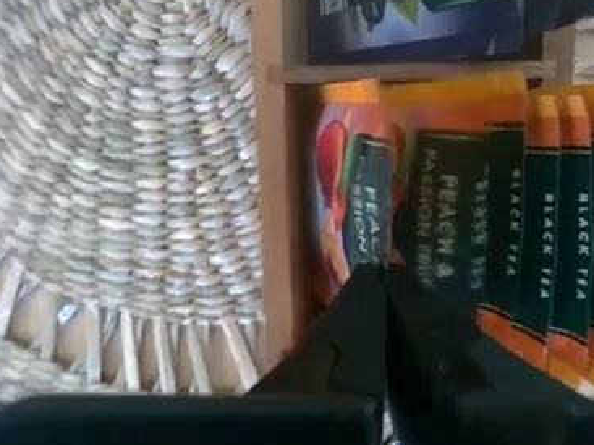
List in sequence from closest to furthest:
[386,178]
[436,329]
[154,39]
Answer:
[436,329]
[386,178]
[154,39]

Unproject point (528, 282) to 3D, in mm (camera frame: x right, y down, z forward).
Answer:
(53, 14, 117)

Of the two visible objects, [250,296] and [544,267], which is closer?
[544,267]

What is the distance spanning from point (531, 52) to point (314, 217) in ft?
0.216

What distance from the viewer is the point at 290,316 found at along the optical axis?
14.2 cm

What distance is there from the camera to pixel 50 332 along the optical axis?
213mm

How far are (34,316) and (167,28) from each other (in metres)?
0.123

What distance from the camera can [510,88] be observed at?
112 millimetres

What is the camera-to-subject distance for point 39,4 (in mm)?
191

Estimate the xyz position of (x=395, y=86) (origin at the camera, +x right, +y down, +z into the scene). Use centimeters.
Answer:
(2.3, -3.2, 12.0)

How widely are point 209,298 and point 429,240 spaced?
104 millimetres

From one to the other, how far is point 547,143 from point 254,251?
11.2cm

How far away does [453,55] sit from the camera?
4.65 inches

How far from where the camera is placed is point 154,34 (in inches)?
7.34

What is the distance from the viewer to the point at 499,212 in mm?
116

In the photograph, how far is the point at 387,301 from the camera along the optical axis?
0.089 meters

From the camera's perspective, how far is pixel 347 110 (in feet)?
0.401

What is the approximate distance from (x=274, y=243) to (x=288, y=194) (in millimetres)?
14

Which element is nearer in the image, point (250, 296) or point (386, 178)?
point (386, 178)

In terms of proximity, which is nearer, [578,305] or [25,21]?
[578,305]

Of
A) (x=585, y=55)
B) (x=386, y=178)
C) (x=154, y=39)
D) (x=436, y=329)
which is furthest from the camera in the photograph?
(x=154, y=39)

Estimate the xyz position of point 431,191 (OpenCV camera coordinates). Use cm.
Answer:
(3.1, -0.7, 11.9)

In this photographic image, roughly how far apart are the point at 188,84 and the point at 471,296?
123mm
